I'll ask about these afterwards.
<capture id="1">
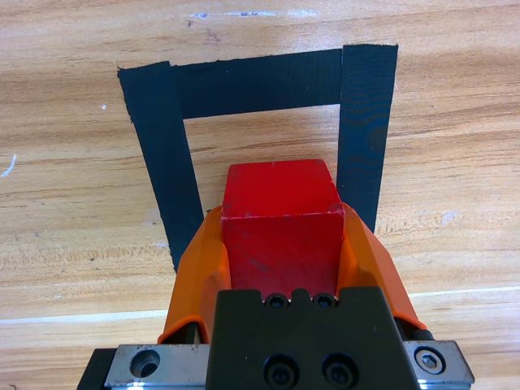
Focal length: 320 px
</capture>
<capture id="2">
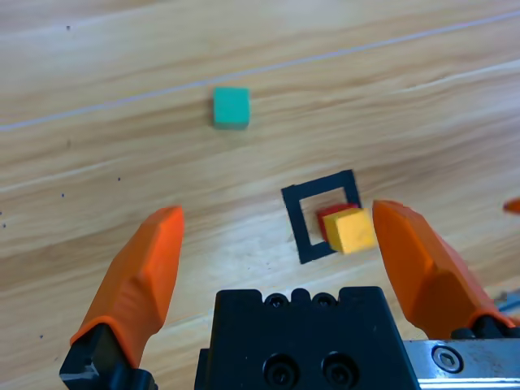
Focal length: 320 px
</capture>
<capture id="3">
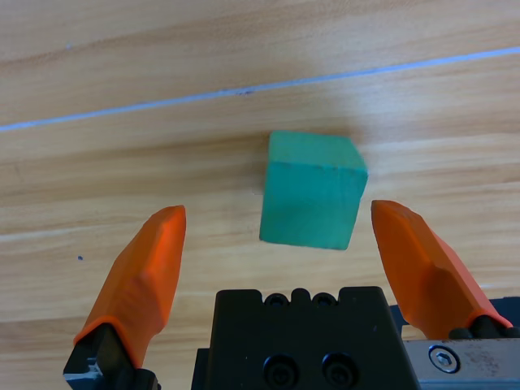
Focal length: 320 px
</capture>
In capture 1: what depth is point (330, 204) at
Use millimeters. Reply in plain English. That's 105 mm.
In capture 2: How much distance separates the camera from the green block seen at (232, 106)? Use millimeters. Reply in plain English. It's roughly 362 mm from the lens.
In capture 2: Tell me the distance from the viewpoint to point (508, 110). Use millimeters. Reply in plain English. 464 mm or so.
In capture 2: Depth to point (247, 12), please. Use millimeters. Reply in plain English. Point (247, 12) sits about 401 mm away.
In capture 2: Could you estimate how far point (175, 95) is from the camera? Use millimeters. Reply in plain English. It's roughly 392 mm from the lens.
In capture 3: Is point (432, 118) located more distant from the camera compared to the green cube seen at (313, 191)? Yes.
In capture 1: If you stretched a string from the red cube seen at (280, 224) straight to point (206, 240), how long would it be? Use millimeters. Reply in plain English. Best guess: 27 mm.
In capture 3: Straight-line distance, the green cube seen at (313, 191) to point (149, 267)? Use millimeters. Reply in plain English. They're about 69 mm apart.
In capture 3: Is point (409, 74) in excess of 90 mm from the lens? Yes.
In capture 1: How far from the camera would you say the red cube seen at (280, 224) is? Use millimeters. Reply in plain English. The camera is 103 mm from the red cube seen at (280, 224).
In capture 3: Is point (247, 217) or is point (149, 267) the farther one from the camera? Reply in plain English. Probably point (247, 217).
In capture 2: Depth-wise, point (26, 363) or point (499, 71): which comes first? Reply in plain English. It looks like point (26, 363) is nearer.
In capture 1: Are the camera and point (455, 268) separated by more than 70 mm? Yes.
